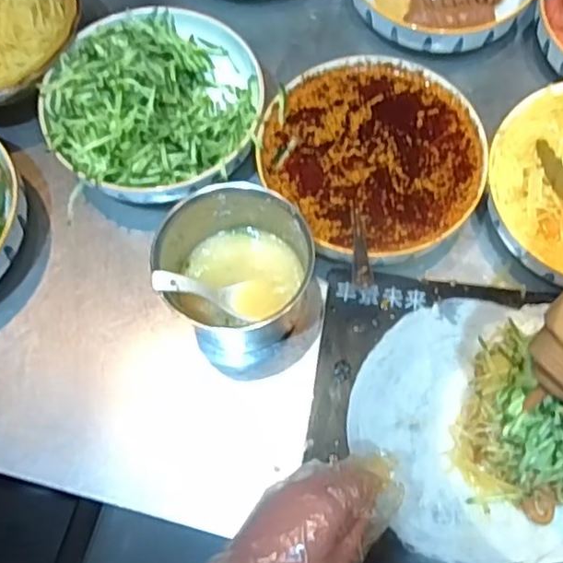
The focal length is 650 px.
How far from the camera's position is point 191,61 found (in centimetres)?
74.5

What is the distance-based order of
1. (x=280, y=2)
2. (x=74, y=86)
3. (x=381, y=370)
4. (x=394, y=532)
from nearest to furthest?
(x=394, y=532)
(x=381, y=370)
(x=74, y=86)
(x=280, y=2)

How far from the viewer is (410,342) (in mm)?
608

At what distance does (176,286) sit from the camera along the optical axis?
0.574 metres

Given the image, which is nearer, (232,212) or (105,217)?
(232,212)

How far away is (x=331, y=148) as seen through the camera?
26.23 inches

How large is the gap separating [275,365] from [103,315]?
18.0 cm

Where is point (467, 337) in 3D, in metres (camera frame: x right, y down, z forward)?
(0.177, 0.054, 0.605)

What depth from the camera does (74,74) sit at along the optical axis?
2.242 ft

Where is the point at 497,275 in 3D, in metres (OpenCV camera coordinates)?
(0.222, -0.006, 0.654)

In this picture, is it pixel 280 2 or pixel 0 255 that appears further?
pixel 280 2

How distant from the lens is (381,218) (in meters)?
0.631

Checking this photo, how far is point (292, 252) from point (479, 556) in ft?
1.069

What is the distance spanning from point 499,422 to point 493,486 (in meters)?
0.059

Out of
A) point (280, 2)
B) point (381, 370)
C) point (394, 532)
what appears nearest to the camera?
point (394, 532)

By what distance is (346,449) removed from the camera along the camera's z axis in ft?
1.888

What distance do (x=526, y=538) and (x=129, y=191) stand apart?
0.484 metres

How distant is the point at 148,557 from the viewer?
1.300 metres

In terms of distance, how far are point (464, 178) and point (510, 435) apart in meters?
0.257

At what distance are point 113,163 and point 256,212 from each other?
0.484 ft

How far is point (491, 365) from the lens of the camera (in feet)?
1.855

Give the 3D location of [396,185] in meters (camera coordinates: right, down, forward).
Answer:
(0.115, -0.095, 0.644)

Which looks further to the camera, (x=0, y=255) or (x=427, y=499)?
(x=0, y=255)
